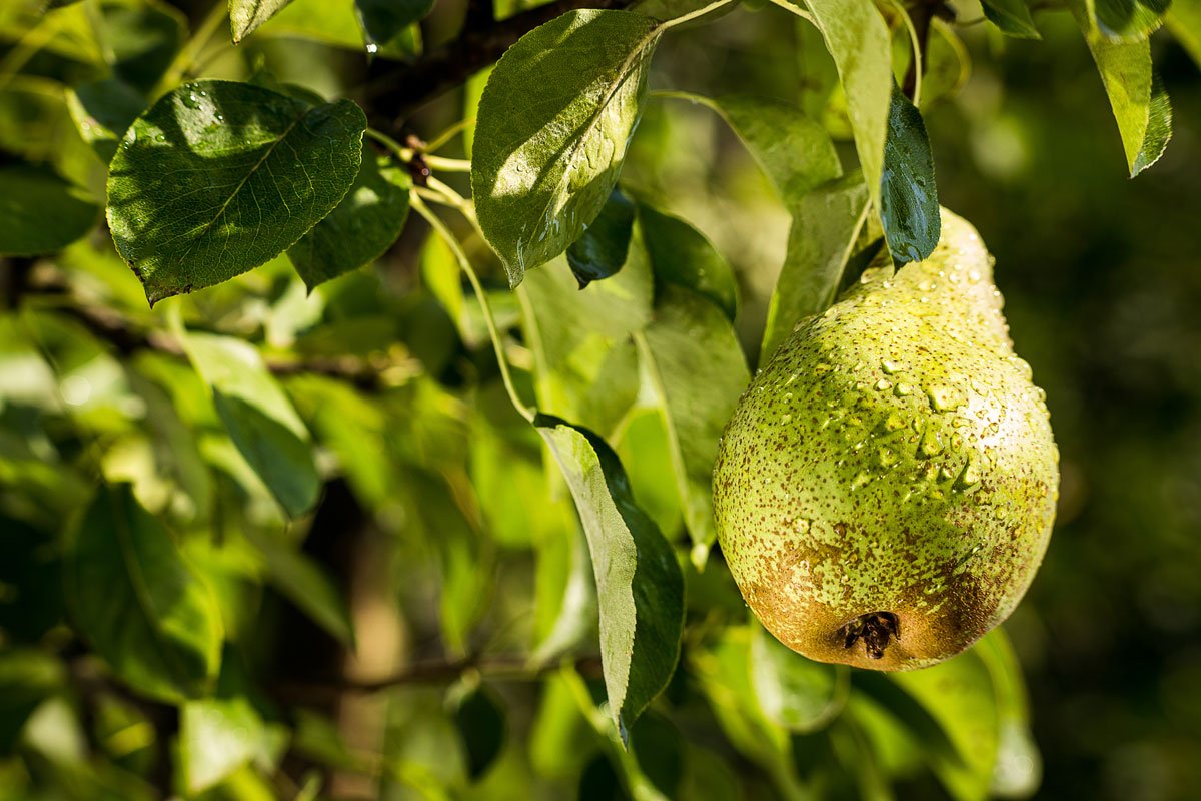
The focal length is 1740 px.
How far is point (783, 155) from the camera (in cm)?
39.7
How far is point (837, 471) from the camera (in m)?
0.33
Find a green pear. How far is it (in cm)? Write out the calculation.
Pixel: (890, 469)
Edge pixels: (836, 660), (962, 220)
Apparent size = √((962 - 836)² + (660 - 220)²) = 458 px
Actual size ≈ 9.0 cm
Distance from the camera = focal length · actual size / apparent size = 1740 · 9.0 / 458 = 34.2 cm
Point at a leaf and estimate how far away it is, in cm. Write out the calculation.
Pixel: (621, 571)
Edge pixels: (584, 429), (655, 696)
Apparent size = √((655 - 584)² + (696 - 429)²) = 276 px
Actual size ≈ 5.6 cm
Distance from the camera = focal length · actual size / apparent size = 1740 · 5.6 / 276 = 35.3 cm
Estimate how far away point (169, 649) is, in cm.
50.1
